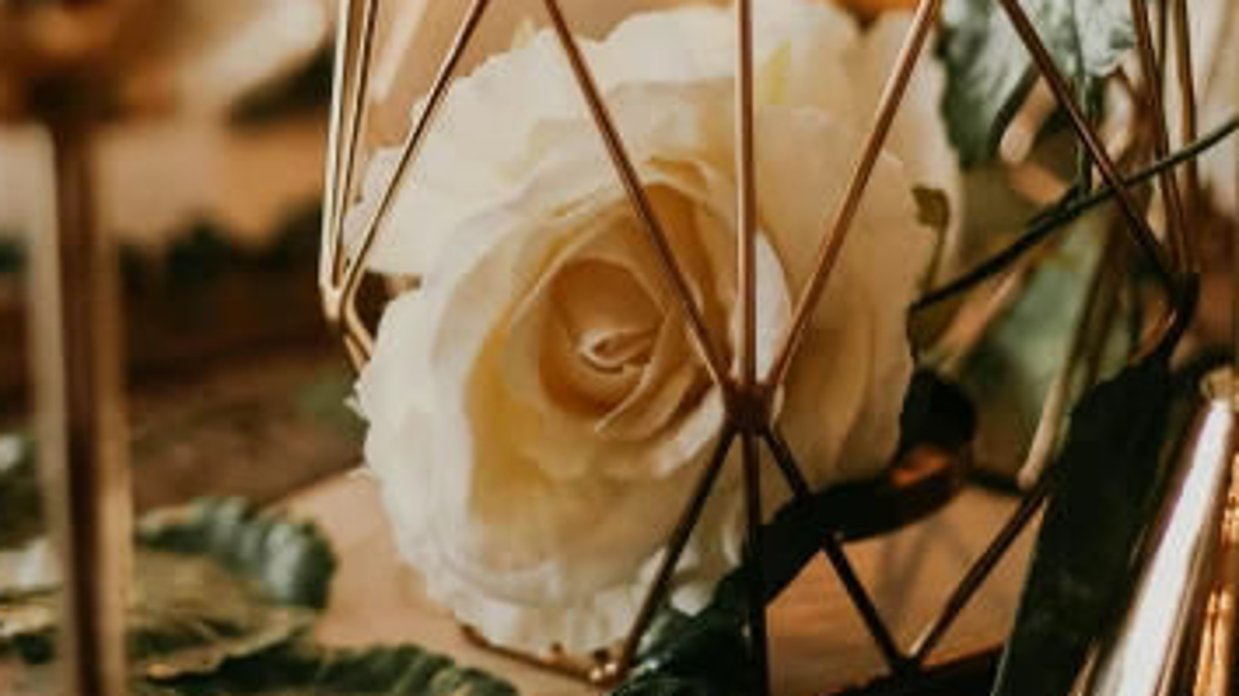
Q: distance between the green leaf located at (698,687) and the white rose located at (596,323)?
I get 50 mm.

How far from the point at (572,236) is the point at (474,176)?
roughly 21 mm

What's the straight distance from the point at (582,197) over to the point at (642,620)?
Roughly 58 mm.

depth of the green leaf located at (698,687)
The depth is 611 mm.

1000 mm: is the white rose farther than that from the camera? Return a boolean.
False

From the camera, how far is the point at (474,176)?
The point at (474,176) sits about 625 mm away.

